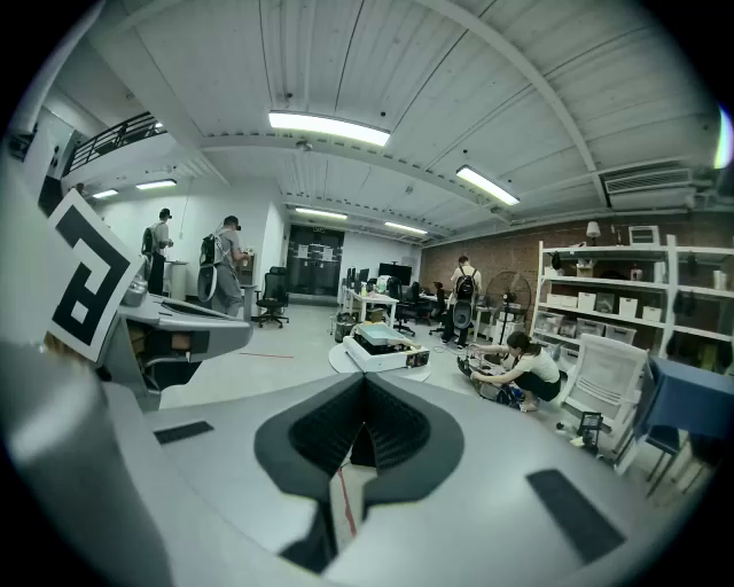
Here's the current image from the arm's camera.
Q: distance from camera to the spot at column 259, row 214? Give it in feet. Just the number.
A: 9.1
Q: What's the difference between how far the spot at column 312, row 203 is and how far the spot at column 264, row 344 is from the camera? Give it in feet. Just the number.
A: 5.3
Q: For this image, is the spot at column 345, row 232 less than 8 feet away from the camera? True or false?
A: false
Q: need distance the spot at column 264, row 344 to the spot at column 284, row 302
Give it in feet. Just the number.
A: 3.6
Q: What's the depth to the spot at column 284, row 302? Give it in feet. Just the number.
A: 10.0
